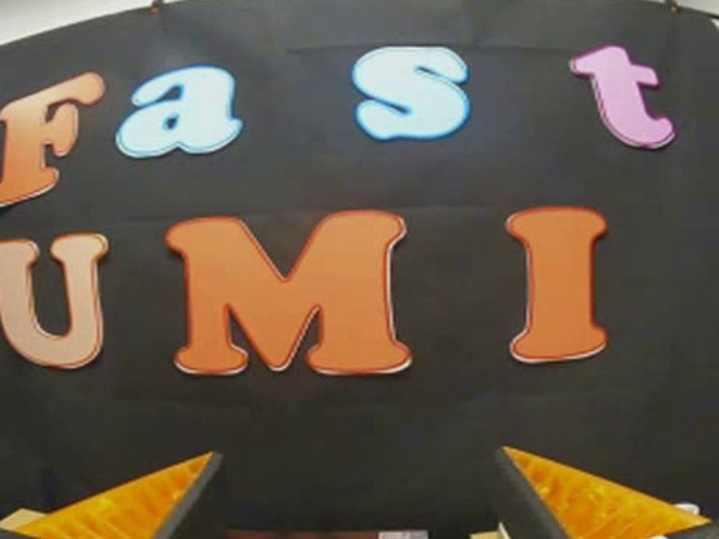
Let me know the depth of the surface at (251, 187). The camera is 67.9 cm from the surface at (251, 187).
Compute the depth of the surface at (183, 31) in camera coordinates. I'd estimate 71.4 cm.
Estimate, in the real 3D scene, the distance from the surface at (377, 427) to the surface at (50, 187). Around 70.1 cm.
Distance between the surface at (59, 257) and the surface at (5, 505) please I get 57.8 cm.
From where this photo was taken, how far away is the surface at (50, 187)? I'd estimate 69.1 cm.
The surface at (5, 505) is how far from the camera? About 62.7 cm.
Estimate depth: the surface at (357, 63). It's about 69.0 cm away.
